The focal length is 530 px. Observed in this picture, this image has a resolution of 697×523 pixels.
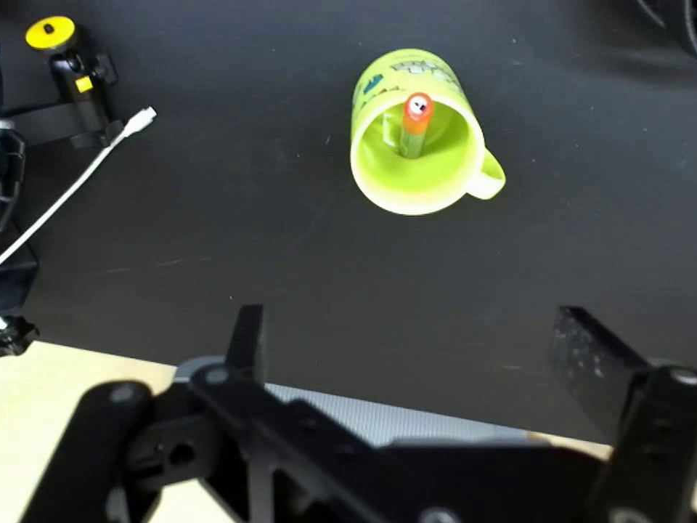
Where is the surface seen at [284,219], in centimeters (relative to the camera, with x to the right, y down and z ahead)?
(-6.1, -3.9, 49.7)

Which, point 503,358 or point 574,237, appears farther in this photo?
point 503,358

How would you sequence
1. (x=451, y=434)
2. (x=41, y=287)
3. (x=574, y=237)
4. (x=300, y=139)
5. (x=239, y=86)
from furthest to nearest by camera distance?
1. (x=451, y=434)
2. (x=41, y=287)
3. (x=574, y=237)
4. (x=300, y=139)
5. (x=239, y=86)

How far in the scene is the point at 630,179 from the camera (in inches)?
18.48

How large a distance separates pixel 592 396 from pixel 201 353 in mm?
528

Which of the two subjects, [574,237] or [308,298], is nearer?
[574,237]

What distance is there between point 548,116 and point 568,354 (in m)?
0.328

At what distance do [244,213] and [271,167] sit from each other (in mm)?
57

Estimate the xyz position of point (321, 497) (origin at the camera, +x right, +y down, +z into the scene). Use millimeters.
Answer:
(-4, 36, 80)

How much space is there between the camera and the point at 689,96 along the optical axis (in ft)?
1.398

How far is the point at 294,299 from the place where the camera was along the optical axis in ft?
1.829

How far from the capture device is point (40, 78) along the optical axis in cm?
41.6

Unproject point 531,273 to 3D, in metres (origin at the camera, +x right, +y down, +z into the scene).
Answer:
(0.177, 0.012, 0.532)

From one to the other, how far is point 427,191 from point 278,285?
0.717ft

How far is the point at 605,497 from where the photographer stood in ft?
0.247

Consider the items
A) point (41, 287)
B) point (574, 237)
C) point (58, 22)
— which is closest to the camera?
point (58, 22)

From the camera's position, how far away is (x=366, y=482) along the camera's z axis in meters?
0.077

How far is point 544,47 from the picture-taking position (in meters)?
0.404

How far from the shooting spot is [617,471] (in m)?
0.081

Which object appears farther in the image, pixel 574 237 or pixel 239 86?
pixel 574 237

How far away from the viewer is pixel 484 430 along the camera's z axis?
2.241ft

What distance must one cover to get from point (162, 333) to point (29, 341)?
0.134m

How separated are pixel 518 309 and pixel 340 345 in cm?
19.2
